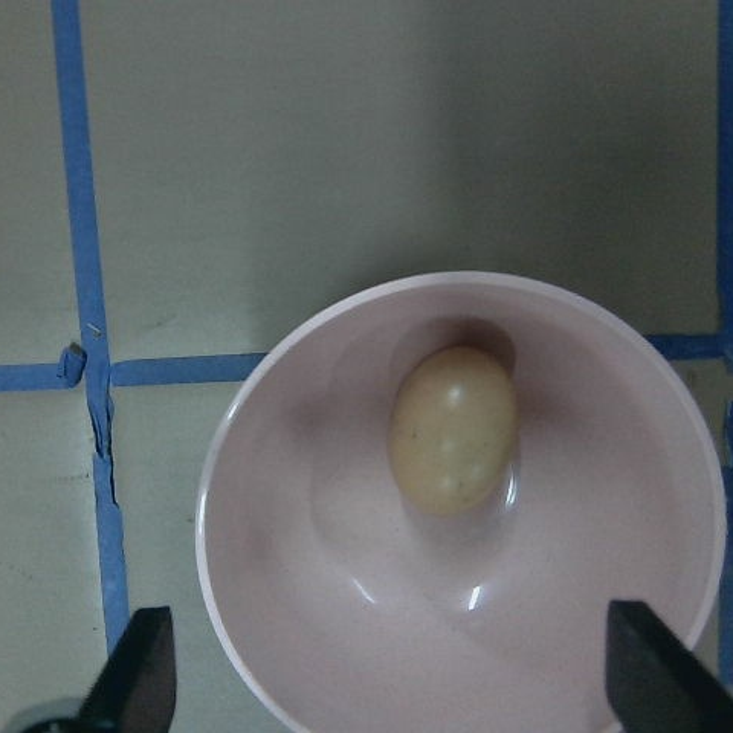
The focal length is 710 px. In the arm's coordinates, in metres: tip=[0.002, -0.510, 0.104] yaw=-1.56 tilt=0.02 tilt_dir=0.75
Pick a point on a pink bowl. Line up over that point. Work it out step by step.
Pink bowl: at (367, 614)
Spot straight below the gripper: (366, 501)
Gap right in the picture ≈ 0.000 m
Gap up in the picture ≈ -0.038 m
Picture right, in the arm's axes = (cos(yaw), sin(yaw)) = (cos(-1.56), sin(-1.56)) = (0.011, -1.000)
Picture up, in the arm's axes = (-sin(yaw), cos(yaw)) = (1.000, 0.011)
Move = gap right · picture right + gap up · picture up = 0.000 · (0.011, -1.000) + (-0.038) · (1.000, 0.011) = (-0.038, 0.000) m
New position = tip + move = (0.002, -0.510) + (-0.038, 0.000) = (-0.036, -0.510) m
Distance to move = √((-0.038)² + 0.000²) = 0.038 m
Lined up to begin with (within 0.02 m)? 0.038 ≥ 0.02, so no
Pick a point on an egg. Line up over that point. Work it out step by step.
Egg: at (455, 413)
Spot straight below the gripper: (366, 501)
Gap right in the picture ≈ 0.028 m
Gap up in the picture ≈ 0.037 m
Picture right, in the arm's axes = (cos(yaw), sin(yaw)) = (cos(-1.56), sin(-1.56)) = (0.011, -1.000)
Picture up, in the arm's axes = (-sin(yaw), cos(yaw)) = (1.000, 0.011)
Move = gap right · picture right + gap up · picture up = 0.028 · (0.011, -1.000) + 0.037 · (1.000, 0.011) = (0.037, -0.028) m
New position = tip + move = (0.002, -0.510) + (0.037, -0.028) = (0.039, -0.538) m
Distance to move = √(0.037² + (-0.028)²) = 0.046 m
Lined up to begin with (within 0.02 m)? 0.046 ≥ 0.02, so no
